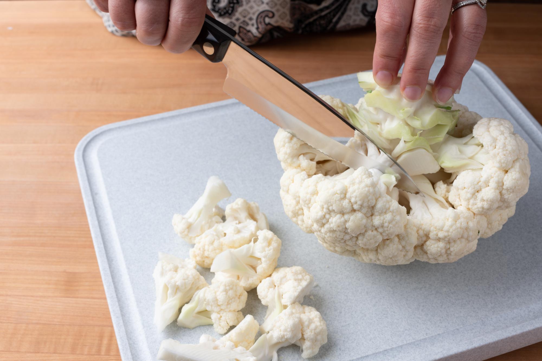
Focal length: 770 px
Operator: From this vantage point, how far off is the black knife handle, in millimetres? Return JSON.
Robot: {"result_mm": 471}
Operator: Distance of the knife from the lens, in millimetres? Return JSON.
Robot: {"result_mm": 489}
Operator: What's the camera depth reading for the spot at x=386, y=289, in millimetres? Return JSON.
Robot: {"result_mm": 510}
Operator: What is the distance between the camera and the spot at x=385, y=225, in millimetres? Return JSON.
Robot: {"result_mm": 464}
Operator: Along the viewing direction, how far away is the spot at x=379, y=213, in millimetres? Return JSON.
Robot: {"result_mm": 463}
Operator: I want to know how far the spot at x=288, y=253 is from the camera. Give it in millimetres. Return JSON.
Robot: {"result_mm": 532}
